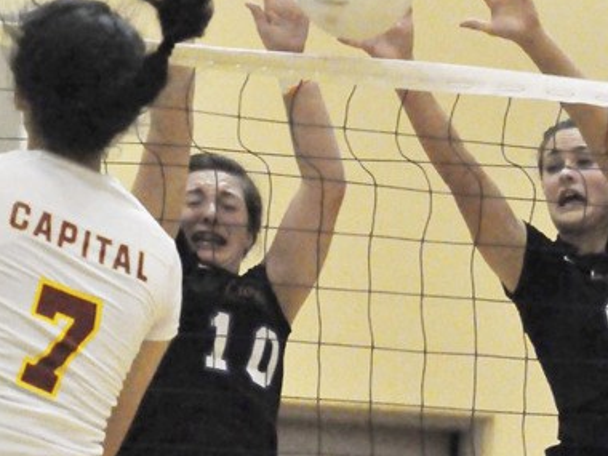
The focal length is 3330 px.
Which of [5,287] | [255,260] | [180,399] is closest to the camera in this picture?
[5,287]

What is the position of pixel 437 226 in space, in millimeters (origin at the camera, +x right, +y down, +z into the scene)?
(464, -6, 11576)

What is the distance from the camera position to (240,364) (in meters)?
7.11

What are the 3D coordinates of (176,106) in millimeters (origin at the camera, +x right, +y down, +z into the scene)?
(-272, -260, 7115)

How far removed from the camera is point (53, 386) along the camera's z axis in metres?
4.31

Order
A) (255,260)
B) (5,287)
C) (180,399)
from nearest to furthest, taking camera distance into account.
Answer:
1. (5,287)
2. (180,399)
3. (255,260)

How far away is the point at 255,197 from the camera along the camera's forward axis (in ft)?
24.9

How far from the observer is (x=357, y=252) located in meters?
11.5

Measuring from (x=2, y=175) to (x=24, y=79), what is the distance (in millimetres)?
150

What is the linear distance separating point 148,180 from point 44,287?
2.64m

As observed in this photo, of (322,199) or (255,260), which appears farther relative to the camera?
(255,260)

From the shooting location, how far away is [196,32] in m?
4.83

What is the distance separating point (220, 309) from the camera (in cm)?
721

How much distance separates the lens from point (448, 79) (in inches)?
286

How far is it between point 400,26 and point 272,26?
12.4 inches

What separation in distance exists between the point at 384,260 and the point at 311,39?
0.85 metres

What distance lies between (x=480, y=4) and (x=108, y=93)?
290 inches

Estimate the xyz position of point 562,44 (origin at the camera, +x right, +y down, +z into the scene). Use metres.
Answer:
(0.91, -0.65, 11.77)

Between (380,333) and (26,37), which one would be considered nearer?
(26,37)

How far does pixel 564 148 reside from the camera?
7.64 metres

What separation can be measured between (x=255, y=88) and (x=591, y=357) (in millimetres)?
4292

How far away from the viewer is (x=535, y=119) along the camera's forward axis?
11581 millimetres
